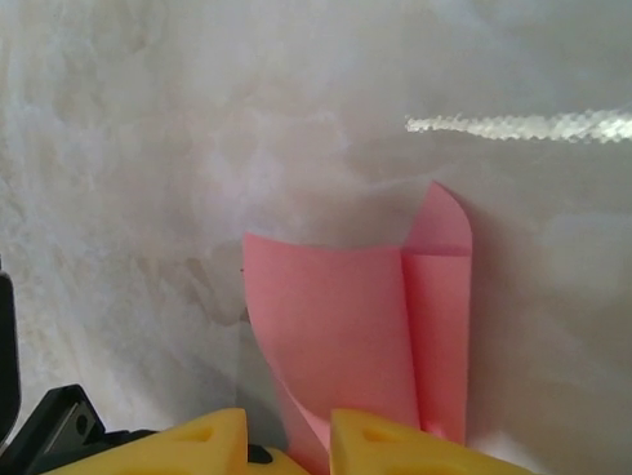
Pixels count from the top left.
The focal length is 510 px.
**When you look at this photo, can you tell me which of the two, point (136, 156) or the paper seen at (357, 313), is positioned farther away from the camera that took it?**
point (136, 156)

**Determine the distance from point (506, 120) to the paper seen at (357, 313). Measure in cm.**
5.0 centimeters

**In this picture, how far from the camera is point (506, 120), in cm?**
8.0 centimeters

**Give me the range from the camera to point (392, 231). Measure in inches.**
3.9 inches

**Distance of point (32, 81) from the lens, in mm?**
215 millimeters

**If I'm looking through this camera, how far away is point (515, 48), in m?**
0.076 meters

